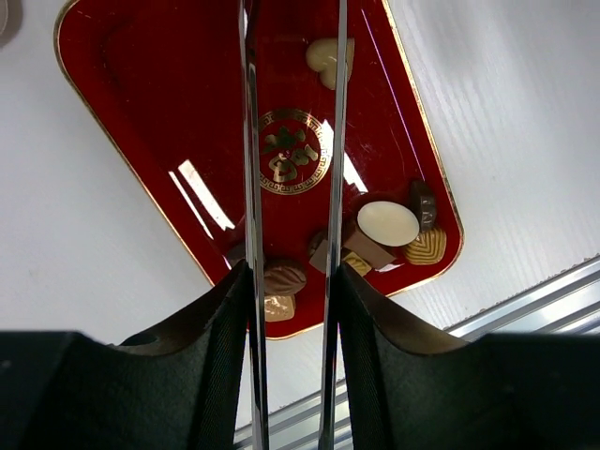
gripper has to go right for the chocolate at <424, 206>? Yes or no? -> Yes
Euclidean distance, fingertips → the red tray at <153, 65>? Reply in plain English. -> 15.0 centimetres away.
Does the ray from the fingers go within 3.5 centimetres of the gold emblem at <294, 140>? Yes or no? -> Yes
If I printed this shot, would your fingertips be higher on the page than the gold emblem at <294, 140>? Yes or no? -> No.
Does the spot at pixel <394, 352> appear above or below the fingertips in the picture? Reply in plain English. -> The spot at pixel <394, 352> appears below the fingertips in the picture.
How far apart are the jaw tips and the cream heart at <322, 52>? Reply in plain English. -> I'd put it at 12.6 centimetres.
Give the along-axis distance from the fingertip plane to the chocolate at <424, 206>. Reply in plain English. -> Around 7.5 centimetres forward.
